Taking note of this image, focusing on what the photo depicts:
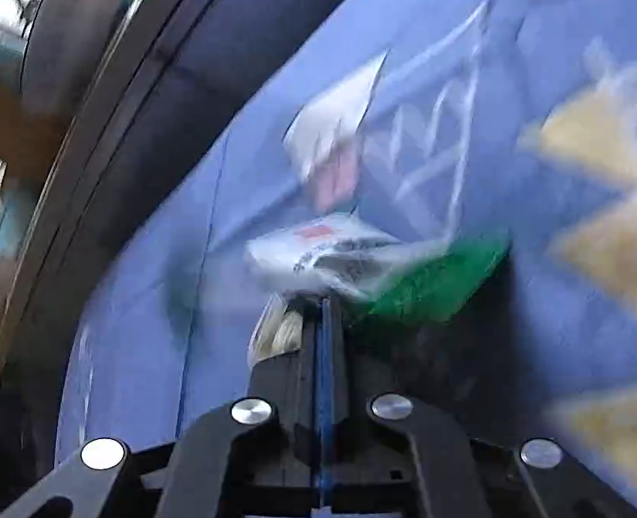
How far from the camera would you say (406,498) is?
0.074 meters

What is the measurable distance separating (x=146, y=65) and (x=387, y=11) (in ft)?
1.509

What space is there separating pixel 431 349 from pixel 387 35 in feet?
0.531

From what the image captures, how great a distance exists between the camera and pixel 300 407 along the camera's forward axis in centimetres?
9.0

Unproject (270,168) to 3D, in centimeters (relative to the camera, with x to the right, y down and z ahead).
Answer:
(-3.1, -5.8, 30.5)

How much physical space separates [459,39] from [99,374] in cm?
51.0

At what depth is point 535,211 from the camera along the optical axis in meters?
0.135

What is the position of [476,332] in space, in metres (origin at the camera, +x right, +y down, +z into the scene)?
(0.050, 0.024, 0.146)

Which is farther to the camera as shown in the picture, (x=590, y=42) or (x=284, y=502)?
(x=590, y=42)

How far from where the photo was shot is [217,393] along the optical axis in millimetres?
278

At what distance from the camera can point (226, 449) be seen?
7.4 cm

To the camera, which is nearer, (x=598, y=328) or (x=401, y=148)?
(x=598, y=328)

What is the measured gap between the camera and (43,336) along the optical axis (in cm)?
100.0

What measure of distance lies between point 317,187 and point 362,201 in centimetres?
4.3

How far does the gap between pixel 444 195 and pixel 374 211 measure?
0.134ft

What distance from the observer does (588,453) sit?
106mm

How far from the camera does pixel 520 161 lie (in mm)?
141

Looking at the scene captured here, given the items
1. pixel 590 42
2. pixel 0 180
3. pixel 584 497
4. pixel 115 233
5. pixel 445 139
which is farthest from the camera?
pixel 0 180

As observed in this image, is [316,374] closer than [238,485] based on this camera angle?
No

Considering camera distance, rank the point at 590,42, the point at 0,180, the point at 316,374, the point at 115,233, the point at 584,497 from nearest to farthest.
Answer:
the point at 584,497, the point at 316,374, the point at 590,42, the point at 115,233, the point at 0,180

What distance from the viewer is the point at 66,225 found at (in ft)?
2.534

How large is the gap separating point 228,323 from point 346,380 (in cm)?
20.7

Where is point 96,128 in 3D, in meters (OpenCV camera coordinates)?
(-0.335, -0.188, 0.644)
